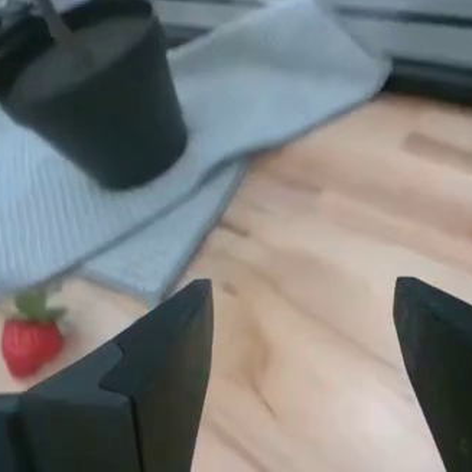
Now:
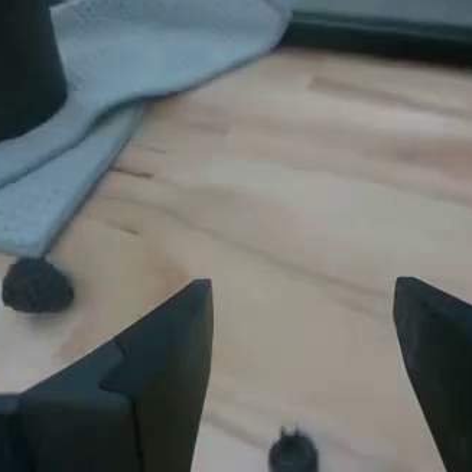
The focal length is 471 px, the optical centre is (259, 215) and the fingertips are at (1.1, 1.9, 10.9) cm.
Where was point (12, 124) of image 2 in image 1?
[142, 169]
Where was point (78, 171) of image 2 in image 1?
[191, 223]
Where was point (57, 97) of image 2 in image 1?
[177, 146]
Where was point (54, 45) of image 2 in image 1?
[174, 96]
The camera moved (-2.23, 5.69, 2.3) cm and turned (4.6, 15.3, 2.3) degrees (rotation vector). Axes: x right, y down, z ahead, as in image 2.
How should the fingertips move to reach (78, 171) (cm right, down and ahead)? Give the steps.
Same point in image 1: (191, 223)
Lens distortion: small
With the camera's turn undone = (191, 223) rotated by (-4.6, -15.3, -2.3) degrees = (55, 269)
Disparity in y = 269 − 171 = 98 px
Pixels from centre = 269 − 215 = 54 px
Depth = (focal length × move down − pixels from centre × move ahead) / disparity = (471 × 5.69 − 54 × 2.3) / 98 = (2679.99 − 124.2) / 98 = 2555.79 / 98 = 26.1 cm
Right of the camera = (x − centre x) × depth / focal length = (78 − 259) × 26.1 / 471 = -10.0 cm
Down from the camera = (y − centre y) × depth / focal length = (171 − 215) × 26.1 / 471 = -2.4 cm
From the fingertips = (right, down, depth) − fingertips = (-10.0, -2.4, 26.1) − (1.1, 1.9, 10.9) = (-11.1, -4.3, 15.2) cm
Would closing now pinch that exact spot? no
